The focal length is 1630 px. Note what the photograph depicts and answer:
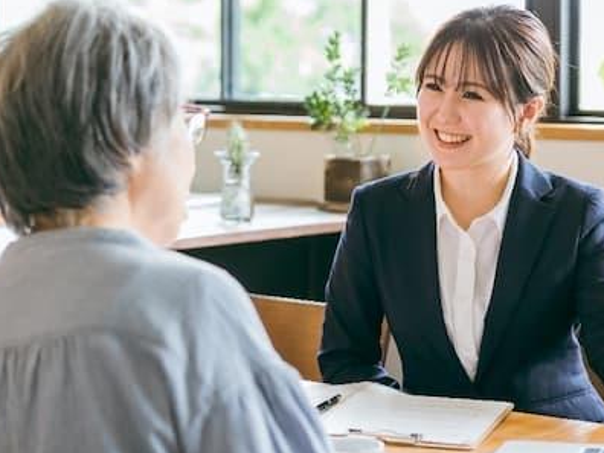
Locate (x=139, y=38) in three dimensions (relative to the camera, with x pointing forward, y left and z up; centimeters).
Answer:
(149, 15, 17)

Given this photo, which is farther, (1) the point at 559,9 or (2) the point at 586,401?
(1) the point at 559,9

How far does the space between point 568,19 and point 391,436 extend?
2.08m

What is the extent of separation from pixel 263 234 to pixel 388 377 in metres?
1.11

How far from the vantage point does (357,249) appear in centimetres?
279

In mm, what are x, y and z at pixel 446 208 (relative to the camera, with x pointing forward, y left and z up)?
(2741, -242, 31)

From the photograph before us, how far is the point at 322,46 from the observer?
4573mm

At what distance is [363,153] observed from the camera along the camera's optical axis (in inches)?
170

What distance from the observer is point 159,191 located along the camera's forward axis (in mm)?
1544

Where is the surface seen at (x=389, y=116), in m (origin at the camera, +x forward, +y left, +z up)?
(4.38, -0.23, 0.29)

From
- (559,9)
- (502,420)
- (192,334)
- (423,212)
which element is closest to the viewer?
(192,334)

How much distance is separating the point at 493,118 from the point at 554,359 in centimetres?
41

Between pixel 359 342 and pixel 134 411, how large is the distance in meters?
1.41

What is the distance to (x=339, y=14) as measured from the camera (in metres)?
4.56

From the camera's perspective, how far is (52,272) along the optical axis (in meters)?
1.46

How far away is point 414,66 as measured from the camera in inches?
172

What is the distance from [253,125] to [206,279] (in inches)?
122

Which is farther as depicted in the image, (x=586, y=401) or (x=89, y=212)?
(x=586, y=401)

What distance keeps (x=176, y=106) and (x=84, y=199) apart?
0.42ft

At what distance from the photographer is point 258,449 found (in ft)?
4.59

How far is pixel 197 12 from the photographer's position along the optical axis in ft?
15.9

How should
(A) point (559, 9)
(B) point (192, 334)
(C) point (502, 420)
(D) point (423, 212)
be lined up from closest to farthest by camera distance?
(B) point (192, 334) → (C) point (502, 420) → (D) point (423, 212) → (A) point (559, 9)
